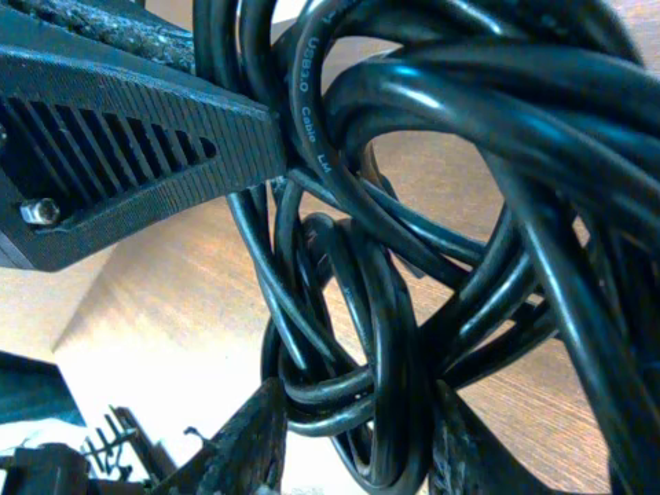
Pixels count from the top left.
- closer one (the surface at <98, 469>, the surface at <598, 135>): The surface at <598, 135>
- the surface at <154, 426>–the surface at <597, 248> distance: 60.7 cm
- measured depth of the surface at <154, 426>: 57.0 cm
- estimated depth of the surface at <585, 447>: 27.2 cm
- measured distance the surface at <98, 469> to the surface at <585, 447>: 53.9 cm
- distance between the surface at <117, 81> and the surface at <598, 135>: 8.6 cm
